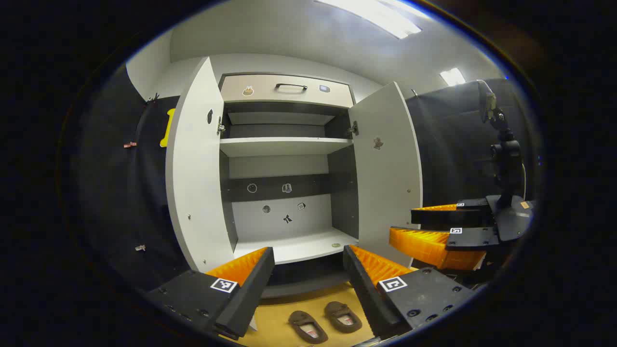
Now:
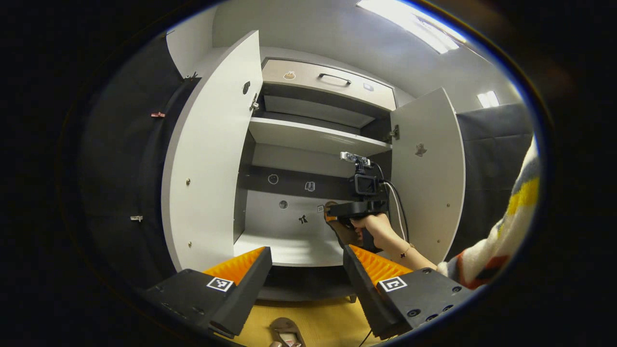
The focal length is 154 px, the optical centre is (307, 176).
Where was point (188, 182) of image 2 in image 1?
[189, 217]
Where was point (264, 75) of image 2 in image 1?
[224, 97]
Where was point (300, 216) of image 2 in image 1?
[284, 217]
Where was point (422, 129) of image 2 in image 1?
[377, 125]
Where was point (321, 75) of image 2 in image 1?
[277, 85]
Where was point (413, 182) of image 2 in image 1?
[376, 173]
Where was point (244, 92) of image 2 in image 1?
[209, 121]
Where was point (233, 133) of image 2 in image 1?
[208, 158]
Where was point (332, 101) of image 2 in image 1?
[291, 108]
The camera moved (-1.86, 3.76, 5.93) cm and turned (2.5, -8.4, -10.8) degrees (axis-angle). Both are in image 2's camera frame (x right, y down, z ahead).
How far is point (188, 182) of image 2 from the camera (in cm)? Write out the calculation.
Match in image 1: (189, 217)
Lens distortion: too large to triangulate
Depth ≈ 16.2 cm
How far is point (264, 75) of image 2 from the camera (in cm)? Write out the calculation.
Match in image 1: (224, 97)
Lens distortion: too large to triangulate
Depth ≈ 41.7 cm
